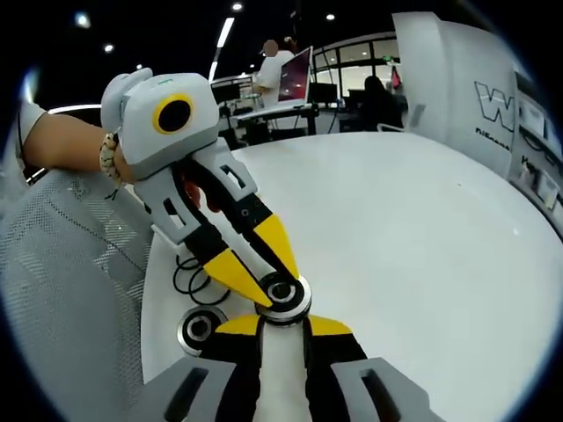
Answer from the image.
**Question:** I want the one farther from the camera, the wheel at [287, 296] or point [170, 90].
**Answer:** The wheel at [287, 296].

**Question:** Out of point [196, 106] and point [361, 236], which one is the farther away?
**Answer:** Point [361, 236].

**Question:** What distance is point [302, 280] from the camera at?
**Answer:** 13.1 centimetres.

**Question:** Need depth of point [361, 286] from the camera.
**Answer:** 14.1 centimetres.

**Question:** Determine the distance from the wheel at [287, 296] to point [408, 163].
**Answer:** 43.7 centimetres.

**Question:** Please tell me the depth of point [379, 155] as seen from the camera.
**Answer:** 41.5 centimetres.

